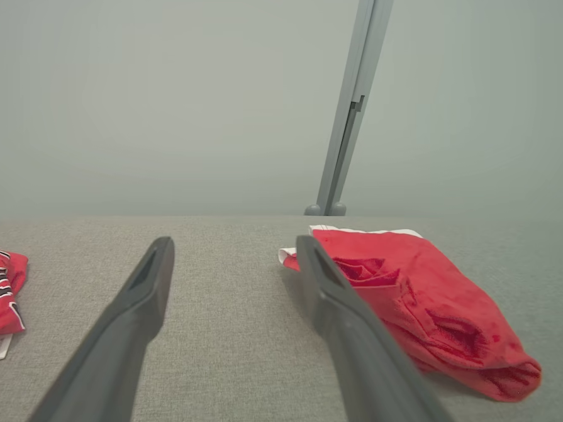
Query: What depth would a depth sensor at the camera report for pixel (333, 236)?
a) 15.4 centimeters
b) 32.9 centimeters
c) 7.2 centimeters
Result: b)
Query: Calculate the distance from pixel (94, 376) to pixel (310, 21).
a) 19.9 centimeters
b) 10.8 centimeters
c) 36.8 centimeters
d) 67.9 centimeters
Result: d)
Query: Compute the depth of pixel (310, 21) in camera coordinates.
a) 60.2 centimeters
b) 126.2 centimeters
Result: a)
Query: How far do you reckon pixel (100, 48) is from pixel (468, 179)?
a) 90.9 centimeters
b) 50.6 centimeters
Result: a)
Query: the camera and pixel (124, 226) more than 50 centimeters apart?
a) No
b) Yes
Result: a)
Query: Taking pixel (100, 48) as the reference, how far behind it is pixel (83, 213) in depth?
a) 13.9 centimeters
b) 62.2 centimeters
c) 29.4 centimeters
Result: a)
